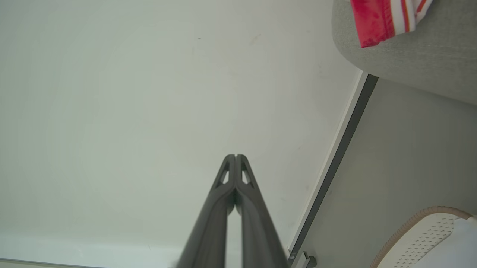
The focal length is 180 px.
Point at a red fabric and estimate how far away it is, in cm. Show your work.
Location: (371, 10)
Edge pixels: (355, 24), (392, 18)
Span in the image = √((392 − 355)² + (24 − 18)²) = 37 px
Real span ≈ 3.7 cm
Depth = focal length × real span / span in the image = 180 × 3.7 / 37 = 18.0 cm
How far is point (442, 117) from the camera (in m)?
0.407
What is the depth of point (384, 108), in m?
0.573
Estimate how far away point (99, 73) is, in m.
0.543
